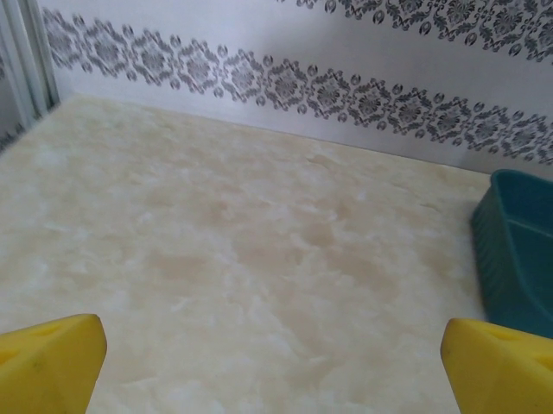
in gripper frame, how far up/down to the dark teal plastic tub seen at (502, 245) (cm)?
It's 9.8 cm down in the gripper's frame.
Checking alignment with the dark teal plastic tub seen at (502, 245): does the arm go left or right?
Easy: right.
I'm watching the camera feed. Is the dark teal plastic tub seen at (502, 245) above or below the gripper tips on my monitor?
In the photo, the dark teal plastic tub seen at (502, 245) is above the gripper tips.
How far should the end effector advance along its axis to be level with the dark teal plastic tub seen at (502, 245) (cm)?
20.3 cm along the approach axis.
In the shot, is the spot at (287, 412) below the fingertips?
Yes.
